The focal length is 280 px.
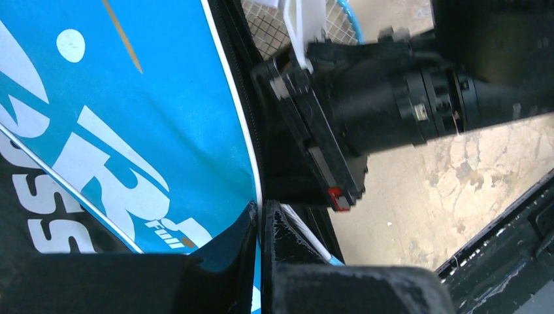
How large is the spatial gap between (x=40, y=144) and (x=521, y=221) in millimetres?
551

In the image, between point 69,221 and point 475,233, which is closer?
point 69,221

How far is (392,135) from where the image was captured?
0.145m

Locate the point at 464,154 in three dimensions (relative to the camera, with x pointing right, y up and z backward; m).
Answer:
(0.235, 0.007, -0.357)

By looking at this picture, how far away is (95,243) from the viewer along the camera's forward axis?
0.256m

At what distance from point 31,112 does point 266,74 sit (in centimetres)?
18.1

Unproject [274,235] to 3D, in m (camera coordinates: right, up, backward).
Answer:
(-0.002, -0.026, -0.098)

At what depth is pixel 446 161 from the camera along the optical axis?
1.157 ft

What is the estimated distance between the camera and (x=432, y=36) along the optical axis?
129mm

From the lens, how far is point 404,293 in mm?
32

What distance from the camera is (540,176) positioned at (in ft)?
1.270

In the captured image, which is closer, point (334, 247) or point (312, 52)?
point (312, 52)

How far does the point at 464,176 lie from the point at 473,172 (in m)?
0.014

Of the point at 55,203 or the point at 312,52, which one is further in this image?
the point at 55,203

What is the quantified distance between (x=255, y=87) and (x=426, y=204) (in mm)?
295

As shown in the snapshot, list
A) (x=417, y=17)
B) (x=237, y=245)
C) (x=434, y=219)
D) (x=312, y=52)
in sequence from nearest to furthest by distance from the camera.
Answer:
1. (x=237, y=245)
2. (x=312, y=52)
3. (x=417, y=17)
4. (x=434, y=219)

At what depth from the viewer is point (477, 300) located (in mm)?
375

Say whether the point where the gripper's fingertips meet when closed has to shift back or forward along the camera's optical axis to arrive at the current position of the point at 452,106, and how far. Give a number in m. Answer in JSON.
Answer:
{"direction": "back", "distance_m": 0.020}

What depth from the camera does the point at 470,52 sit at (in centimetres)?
11.4

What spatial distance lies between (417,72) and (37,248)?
329mm

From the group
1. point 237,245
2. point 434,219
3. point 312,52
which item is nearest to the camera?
point 237,245

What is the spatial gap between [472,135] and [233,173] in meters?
0.338

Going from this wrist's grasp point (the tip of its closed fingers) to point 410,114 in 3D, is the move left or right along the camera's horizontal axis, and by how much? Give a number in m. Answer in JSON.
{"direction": "right", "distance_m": 0.070}

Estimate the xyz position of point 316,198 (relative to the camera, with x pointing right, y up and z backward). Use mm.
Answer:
(24, -26, -191)

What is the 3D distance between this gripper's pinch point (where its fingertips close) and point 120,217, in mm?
138

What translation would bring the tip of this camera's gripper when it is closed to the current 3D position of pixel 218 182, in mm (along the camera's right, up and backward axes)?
(-30, 11, -22)

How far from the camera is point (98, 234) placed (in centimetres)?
25.7
